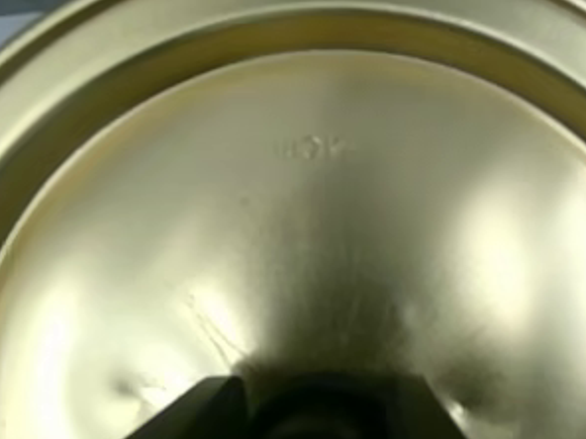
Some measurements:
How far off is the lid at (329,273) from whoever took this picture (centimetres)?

Around 14.4 centimetres.

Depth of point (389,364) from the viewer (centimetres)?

Around 14.1 centimetres.

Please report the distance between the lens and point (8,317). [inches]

Around 6.0 inches.

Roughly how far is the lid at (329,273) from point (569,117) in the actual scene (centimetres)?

Around 5.3 centimetres.

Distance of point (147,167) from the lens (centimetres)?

Around 15.0 centimetres.

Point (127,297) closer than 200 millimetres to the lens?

Yes.

